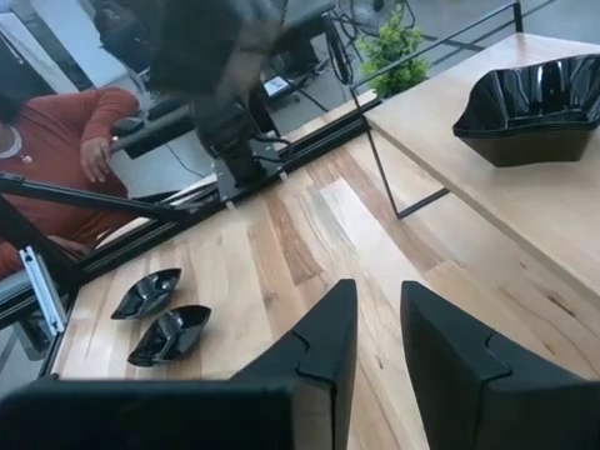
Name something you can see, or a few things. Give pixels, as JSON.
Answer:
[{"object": "red sleeve", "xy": [103, 115]}]

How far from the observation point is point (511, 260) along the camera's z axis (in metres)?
0.39

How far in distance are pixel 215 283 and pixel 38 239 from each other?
11.96 inches

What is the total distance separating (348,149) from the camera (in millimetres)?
744

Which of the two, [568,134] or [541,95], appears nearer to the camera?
[568,134]

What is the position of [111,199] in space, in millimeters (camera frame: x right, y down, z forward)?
(-302, -41, 682)

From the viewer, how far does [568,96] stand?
0.25 meters

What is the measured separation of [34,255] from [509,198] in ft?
2.31

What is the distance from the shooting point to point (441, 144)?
32.9 centimetres

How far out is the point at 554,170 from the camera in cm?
24.7

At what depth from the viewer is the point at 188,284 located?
0.64m

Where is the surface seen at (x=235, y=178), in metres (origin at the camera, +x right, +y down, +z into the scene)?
(-0.116, -0.086, 0.760)

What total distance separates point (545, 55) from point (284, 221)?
0.41m

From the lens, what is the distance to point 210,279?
61.9 cm

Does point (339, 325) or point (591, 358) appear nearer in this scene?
point (339, 325)

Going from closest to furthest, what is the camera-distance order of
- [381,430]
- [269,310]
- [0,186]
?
[381,430]
[269,310]
[0,186]

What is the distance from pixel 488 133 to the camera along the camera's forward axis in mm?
243

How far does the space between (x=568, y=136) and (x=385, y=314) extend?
247 mm
